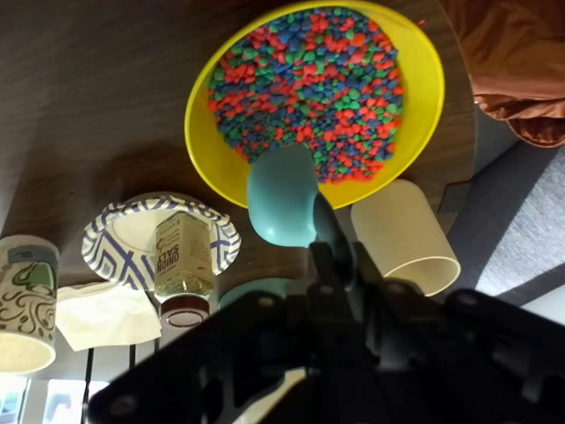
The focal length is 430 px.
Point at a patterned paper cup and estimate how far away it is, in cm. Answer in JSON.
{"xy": [3, 339], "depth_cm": 37.7}
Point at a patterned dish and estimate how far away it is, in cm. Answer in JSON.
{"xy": [118, 237], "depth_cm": 46.0}
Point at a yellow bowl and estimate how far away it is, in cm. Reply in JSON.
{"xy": [223, 168], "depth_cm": 35.1}
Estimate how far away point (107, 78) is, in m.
0.327
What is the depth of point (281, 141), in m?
0.354
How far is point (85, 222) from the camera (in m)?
0.454
